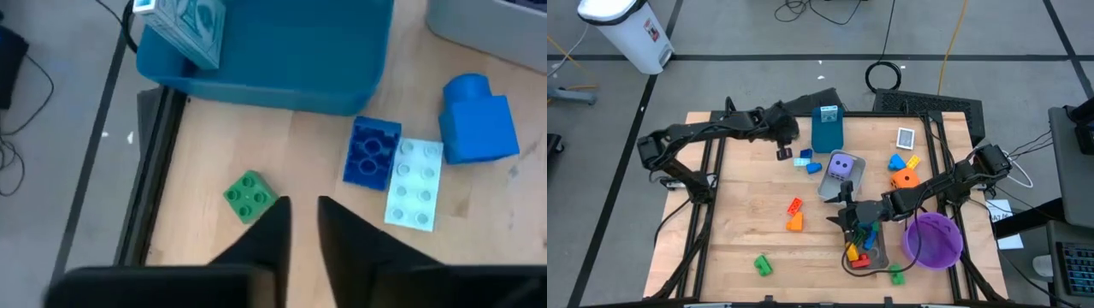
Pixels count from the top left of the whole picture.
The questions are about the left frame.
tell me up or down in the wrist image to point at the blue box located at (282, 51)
up
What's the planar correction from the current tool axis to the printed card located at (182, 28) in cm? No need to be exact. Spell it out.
eight centimetres to the left, then eight centimetres up
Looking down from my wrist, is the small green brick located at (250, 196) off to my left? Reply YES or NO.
YES
